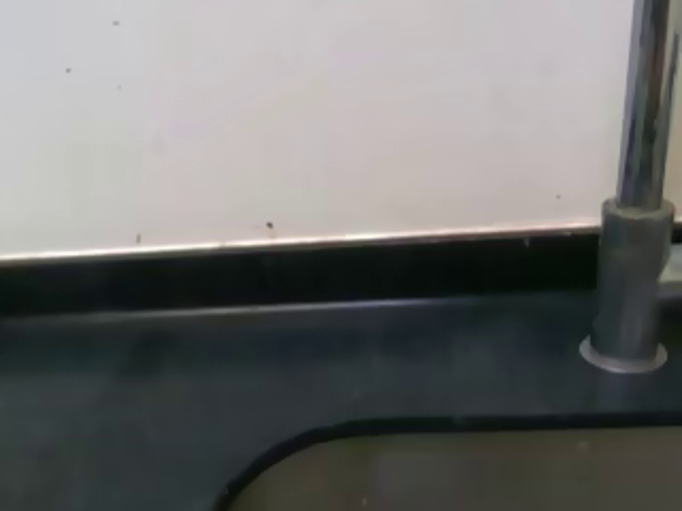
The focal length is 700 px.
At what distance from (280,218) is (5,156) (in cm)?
19.9

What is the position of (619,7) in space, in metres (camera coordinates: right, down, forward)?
(0.166, -0.148, 0.431)

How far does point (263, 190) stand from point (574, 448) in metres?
0.263

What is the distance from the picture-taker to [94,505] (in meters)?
0.336

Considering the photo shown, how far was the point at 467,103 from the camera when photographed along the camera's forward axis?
0.457 m

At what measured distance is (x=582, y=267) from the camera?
47.5 cm

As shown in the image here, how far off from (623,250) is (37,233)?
399 mm

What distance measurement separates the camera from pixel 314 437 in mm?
366

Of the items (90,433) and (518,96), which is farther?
(518,96)

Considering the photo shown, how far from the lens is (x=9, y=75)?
47.1cm

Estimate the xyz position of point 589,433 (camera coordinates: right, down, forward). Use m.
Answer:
(0.127, 0.092, 0.355)

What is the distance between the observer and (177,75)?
463 mm

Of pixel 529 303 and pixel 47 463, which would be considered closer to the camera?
pixel 47 463

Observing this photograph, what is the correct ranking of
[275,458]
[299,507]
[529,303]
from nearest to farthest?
[299,507] → [275,458] → [529,303]

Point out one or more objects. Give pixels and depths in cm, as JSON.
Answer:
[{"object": "faucet", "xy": [644, 171], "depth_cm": 36.7}]

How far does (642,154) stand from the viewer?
0.365 meters

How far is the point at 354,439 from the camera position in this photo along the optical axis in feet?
1.187

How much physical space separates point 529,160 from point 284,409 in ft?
0.753
